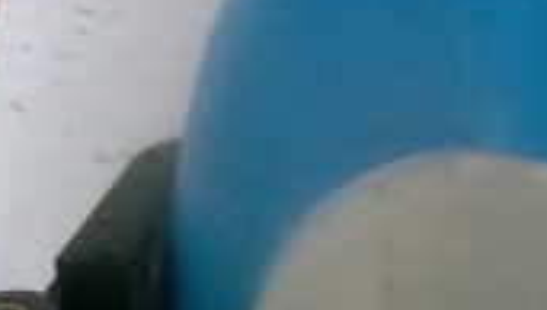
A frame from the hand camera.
[request] Taking depth into account, what's the distance between the spot at pixel 276,129 and the spot at pixel 286,228? Round it.
[reply] 1 cm.
[request] What is the distance between the spot at pixel 171,36 and the spot at pixel 372,222, measured point to point?
(a) 10 cm
(b) 27 cm
(c) 16 cm
(d) 45 cm
[reply] b
[request] At what distance from the camera does the spot at pixel 372,222 appear?
(a) 6 cm
(b) 10 cm
[reply] a
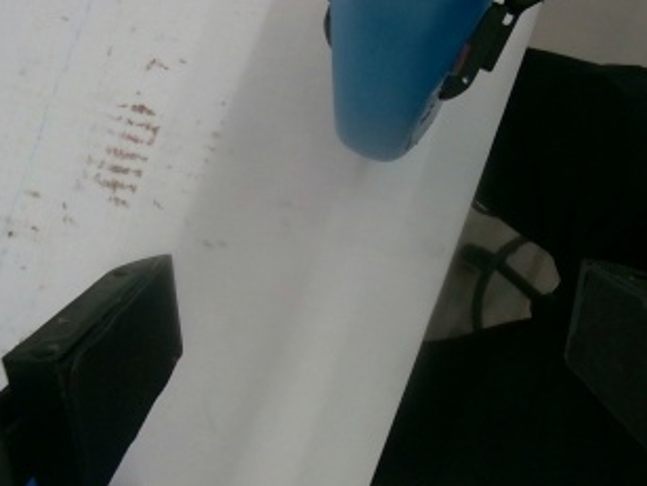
[request] Taking depth into account, what's the distance between the spot at pixel 59,209 and the spot at pixel 267,371?
(a) 28 cm
(b) 12 cm
(c) 18 cm
[reply] c
[request] What is the distance between the spot at pixel 129,198 and the spot at pixel 89,55, measured point to point?
(a) 19 cm
(b) 34 cm
(c) 11 cm
(d) 6 cm
[reply] c
[request] At what distance from the camera does the spot at pixel 223,102 appear?
(a) 17 cm
(b) 32 cm
[reply] b
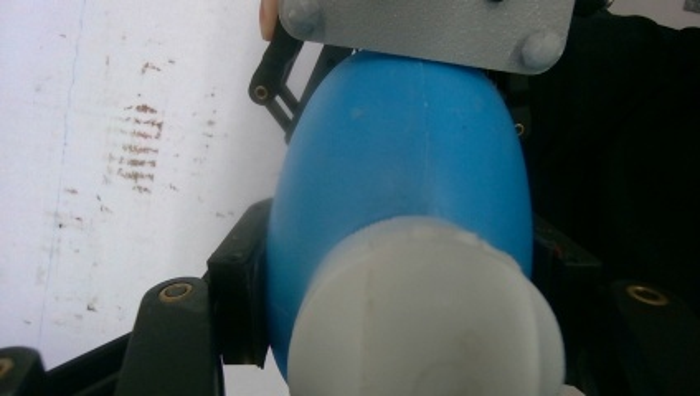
[request] Taking depth into account, what's the distance between the spot at pixel 509,182 and the spot at pixel 519,55?
(a) 1 cm
(b) 5 cm
(c) 3 cm
(d) 2 cm
[reply] c
[request] What is the distance between the spot at pixel 529,292 and the spot at pixel 527,246, measured point to point?
(a) 3 cm
(b) 4 cm
(c) 7 cm
[reply] a
[request] At what distance from the camera does the spot at pixel 529,292 appear?
(a) 6 cm
(b) 10 cm
(c) 3 cm
[reply] a
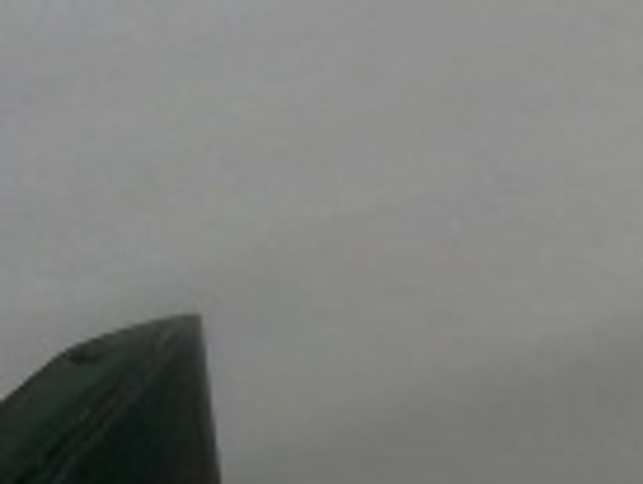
[request] Taking depth into account, what's the distance between the spot at pixel 11,86 and the spot at pixel 63,476?
(a) 9 cm
(b) 5 cm
[reply] a
[request] What is the distance between the spot at pixel 349,138 and the spot at pixel 377,354, measured point to point?
(a) 2 cm
(b) 3 cm
[reply] b
[request] At what distance from the camera does the spot at pixel 143,162 appear?
(a) 29 cm
(b) 15 cm
[reply] b
